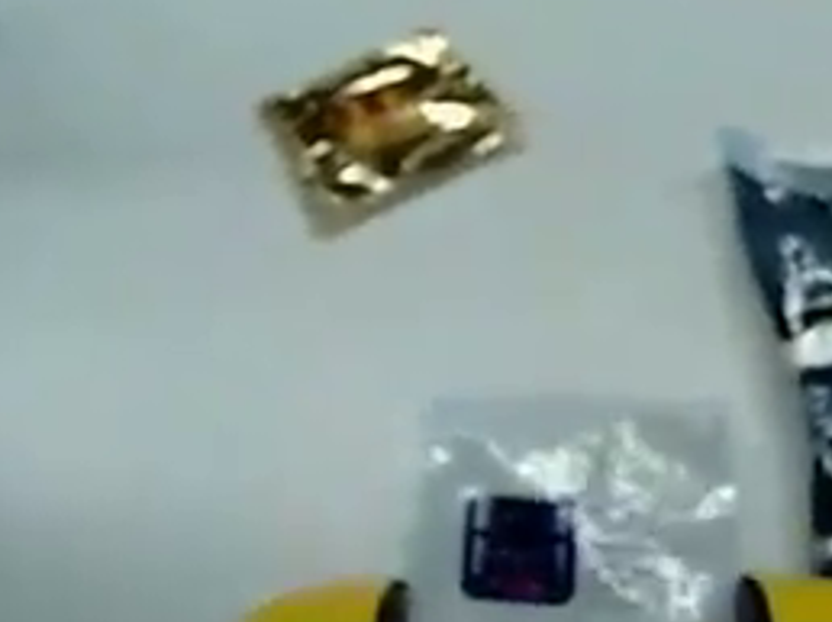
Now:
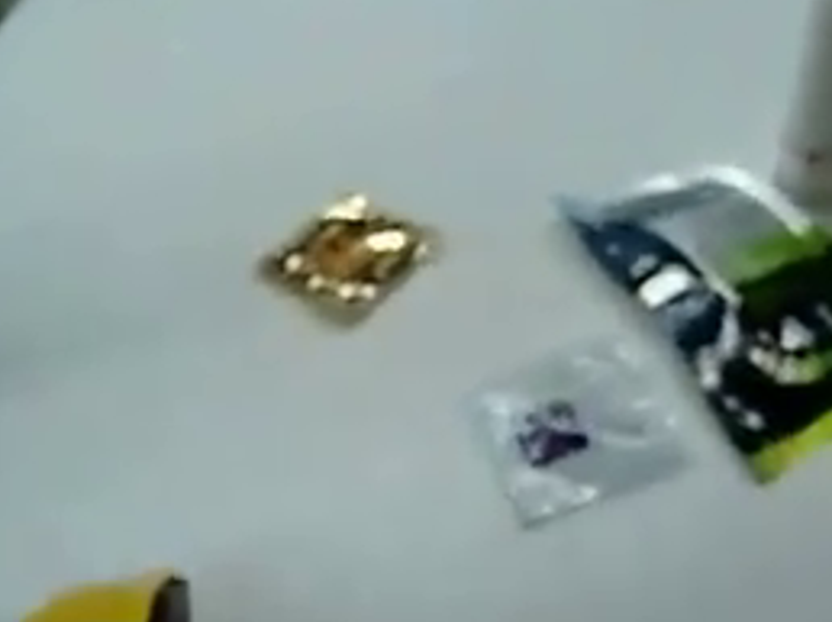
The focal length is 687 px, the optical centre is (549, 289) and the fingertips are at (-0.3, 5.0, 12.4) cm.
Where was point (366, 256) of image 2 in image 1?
[411, 129]
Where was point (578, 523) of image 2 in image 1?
out of view
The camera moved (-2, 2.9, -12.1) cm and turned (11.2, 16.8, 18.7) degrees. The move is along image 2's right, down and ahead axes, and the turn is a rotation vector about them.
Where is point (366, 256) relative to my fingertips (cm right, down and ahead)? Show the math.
Match in image 1: (411, 129)
Lens distortion: small
Without the rotation = (411, 129) rotated by (-11.2, -16.8, -18.7) degrees = (162, 346)
Parallax in x = 162 - 366 = -204 px
Pixels from centre = 162 - 549 = -387 px
Depth = (focal length × move right - pixels from centre × move ahead) / parallax = (687 × (-2) - (-387) × (-12.1)) / (-204) = (-1374 - 4682.7) / (-204) = -6056.7 / (-204) = 29.7 cm
Right of the camera ≈ -8.1 cm
Down from the camera ≈ -1.5 cm
Offset = (right, down, depth) - fingertips = (-8.1, -1.5, 29.7) - (-0.3, 5.0, 12.4) = (-7.8, -6.5, 17.3) cm
If I closed now, would that point be between the fingertips? no
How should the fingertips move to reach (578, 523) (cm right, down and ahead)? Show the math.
Match in image 1: out of view, so can't triangulate
Estimated depth ≈ 21.3 cm
Right of the camera ≈ 0.9 cm
Down from the camera ≈ 7.6 cm
Offset = (right, down, depth) - fingertips = (0.9, 7.6, 21.3) - (-0.3, 5.0, 12.4) = (1.2, 2.6, 8.9) cm
If I closed now, would that point be between the fingertips? no
